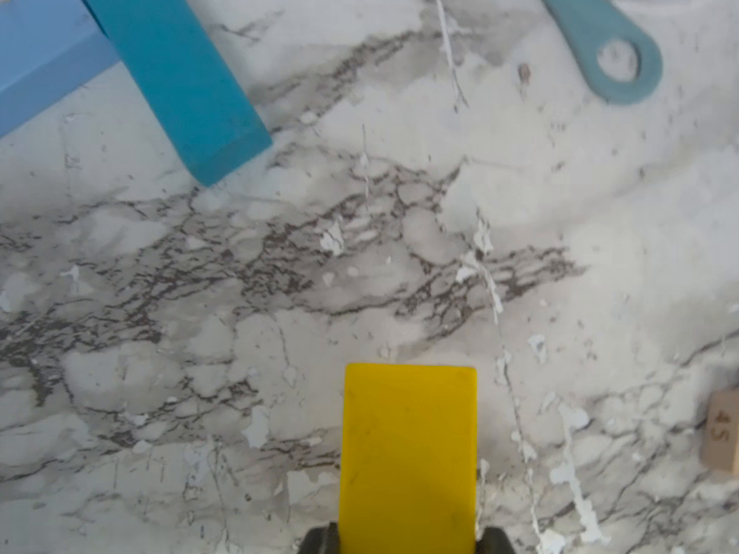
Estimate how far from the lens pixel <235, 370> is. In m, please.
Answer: approximately 0.149 m
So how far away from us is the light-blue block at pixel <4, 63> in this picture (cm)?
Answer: approximately 15.8 cm
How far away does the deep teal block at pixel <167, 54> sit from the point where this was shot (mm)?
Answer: approximately 156 mm
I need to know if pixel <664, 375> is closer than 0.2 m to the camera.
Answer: yes
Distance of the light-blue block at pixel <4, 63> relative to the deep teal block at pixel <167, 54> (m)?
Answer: approximately 0.055 m
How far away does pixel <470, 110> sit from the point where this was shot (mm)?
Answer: approximately 164 mm
